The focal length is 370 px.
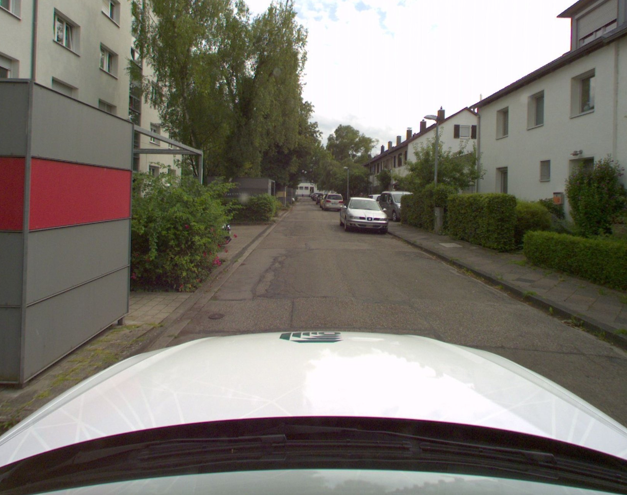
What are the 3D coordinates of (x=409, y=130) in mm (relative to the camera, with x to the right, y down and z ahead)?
(11908, -14498, 45091)

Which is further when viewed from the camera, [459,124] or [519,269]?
[459,124]

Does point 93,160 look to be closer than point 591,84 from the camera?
Yes

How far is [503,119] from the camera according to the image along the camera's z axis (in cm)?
1679

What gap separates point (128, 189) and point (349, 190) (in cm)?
4760

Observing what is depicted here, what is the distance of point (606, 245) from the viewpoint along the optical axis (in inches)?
245

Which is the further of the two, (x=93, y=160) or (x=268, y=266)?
(x=268, y=266)

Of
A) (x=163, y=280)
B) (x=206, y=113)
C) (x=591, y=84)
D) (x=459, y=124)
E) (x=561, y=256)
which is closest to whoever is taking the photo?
(x=163, y=280)

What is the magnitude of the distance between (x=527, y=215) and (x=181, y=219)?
29.1ft

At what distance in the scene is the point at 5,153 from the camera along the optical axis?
8.69 feet

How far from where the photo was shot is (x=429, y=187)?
49.0 ft

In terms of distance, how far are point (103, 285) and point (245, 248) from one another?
21.3 feet

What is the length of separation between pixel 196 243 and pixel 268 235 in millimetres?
7399

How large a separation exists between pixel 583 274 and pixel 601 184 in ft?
17.3

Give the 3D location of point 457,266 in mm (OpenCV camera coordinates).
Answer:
(3214, 386, 8551)

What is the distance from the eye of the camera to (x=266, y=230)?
50.5ft

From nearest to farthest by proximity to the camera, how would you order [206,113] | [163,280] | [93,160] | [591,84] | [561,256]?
[93,160] → [163,280] → [561,256] → [591,84] → [206,113]

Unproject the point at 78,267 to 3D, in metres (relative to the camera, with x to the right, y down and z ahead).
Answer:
(-2.13, 0.17, 3.37)

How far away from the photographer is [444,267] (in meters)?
8.30

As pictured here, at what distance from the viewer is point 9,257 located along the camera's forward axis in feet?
9.00

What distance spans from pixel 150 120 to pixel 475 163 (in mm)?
20107

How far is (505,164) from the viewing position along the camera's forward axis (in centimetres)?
1639

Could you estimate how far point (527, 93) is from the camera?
566 inches
